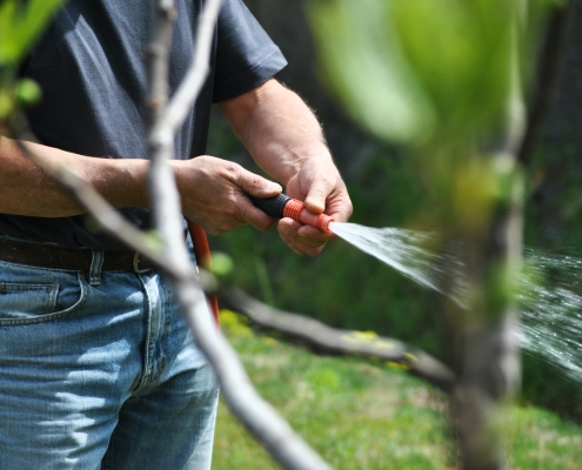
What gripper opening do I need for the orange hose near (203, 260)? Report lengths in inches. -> Somewhere near 0.8 inches.
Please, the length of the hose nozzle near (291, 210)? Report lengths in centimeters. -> Best guess, 11.8 centimeters.
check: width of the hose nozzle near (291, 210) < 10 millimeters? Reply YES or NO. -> NO
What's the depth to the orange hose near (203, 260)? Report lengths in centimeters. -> Roughly 177.0 centimeters.
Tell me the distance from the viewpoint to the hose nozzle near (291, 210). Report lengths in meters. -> It's about 1.642 meters away.
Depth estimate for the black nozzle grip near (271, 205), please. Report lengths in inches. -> Roughly 65.0 inches.
